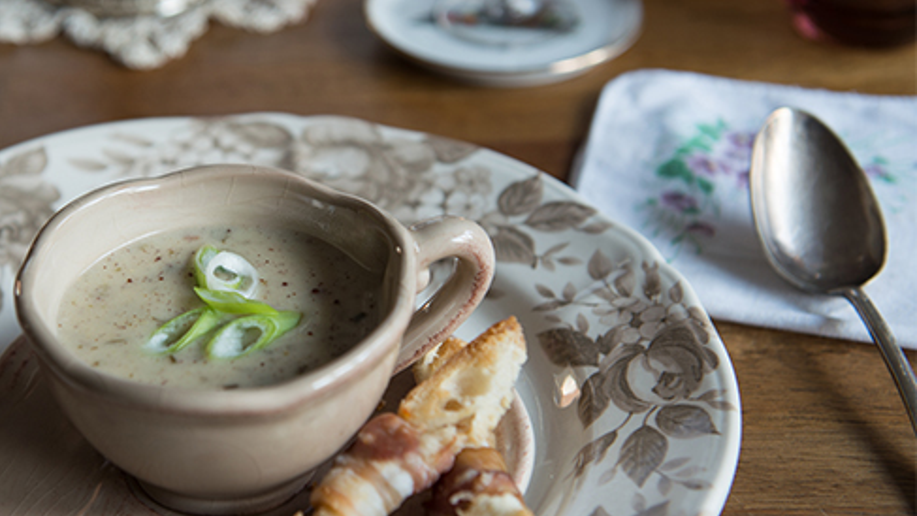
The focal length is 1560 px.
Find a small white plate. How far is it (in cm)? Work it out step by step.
Position in the image: (511, 63)
Endpoints: (364, 10), (643, 21)
Apparent size = sqrt((643 - 364)^2 + (21 - 10)^2) = 279 px
True size ≈ 10.8 cm
Distance from the camera = focal length * true size / apparent size = 1560 * 10.8 / 279 = 60.4 cm
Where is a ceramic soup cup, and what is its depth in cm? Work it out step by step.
Position in the image: (241, 419)
Endpoints: (49, 377), (490, 279)
Apparent size = sqrt((490 - 49)^2 + (377 - 279)^2) = 452 px
True size ≈ 10.8 cm
Distance from the camera = focal length * true size / apparent size = 1560 * 10.8 / 452 = 37.3 cm
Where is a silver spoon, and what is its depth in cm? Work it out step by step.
Position in the image: (821, 225)
Endpoints: (772, 112), (916, 428)
Apparent size = sqrt((916 - 772)^2 + (428 - 112)^2) = 347 px
True size ≈ 10.4 cm
Distance from the camera = focal length * true size / apparent size = 1560 * 10.4 / 347 = 46.8 cm
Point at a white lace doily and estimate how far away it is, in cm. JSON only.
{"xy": [147, 38], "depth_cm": 60.7}
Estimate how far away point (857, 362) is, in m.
0.436
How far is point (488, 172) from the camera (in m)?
0.465
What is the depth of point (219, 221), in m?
0.418
